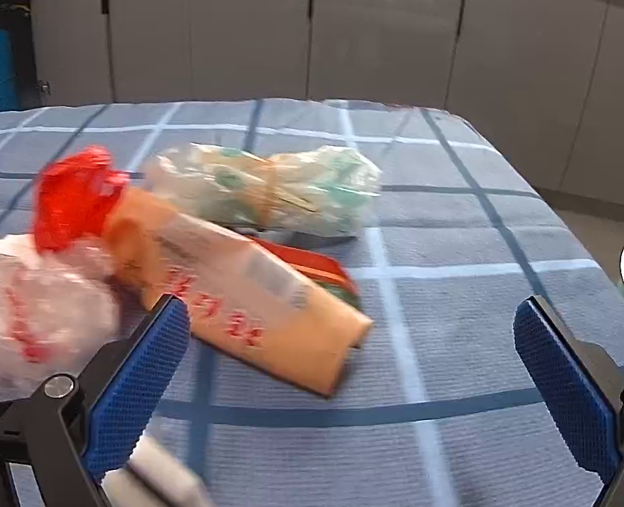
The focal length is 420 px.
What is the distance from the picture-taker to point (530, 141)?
112.4 cm

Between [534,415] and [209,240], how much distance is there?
19.7 centimetres

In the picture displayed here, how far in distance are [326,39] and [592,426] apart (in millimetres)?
1246

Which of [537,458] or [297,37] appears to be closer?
[537,458]

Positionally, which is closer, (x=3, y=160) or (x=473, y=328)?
(x=473, y=328)

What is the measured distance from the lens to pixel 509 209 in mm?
338

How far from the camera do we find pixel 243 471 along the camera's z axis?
0.553ft

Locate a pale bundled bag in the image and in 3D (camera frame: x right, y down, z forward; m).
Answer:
(275, 187), at (-0.023, -0.040, 0.257)

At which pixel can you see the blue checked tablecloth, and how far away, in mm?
(487, 214), 330 mm

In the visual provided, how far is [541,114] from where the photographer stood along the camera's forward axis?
106.3 cm

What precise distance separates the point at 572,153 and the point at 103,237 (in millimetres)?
1304

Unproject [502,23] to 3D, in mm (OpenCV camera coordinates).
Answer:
(519, -617, 945)

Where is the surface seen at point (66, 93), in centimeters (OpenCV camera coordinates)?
(-108.8, -63.9, 152.0)

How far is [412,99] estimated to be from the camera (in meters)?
1.161

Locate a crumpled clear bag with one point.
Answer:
(28, 317)

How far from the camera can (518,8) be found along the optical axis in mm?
903

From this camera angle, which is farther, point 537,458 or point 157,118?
point 157,118

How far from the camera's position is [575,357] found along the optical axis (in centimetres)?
7.8

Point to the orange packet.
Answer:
[240,290]

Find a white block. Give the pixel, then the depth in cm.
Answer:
(161, 485), 11.5 cm

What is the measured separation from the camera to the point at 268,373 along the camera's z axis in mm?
213

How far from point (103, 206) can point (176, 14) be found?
4.291 feet

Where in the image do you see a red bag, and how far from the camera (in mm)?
(76, 201), 179 mm
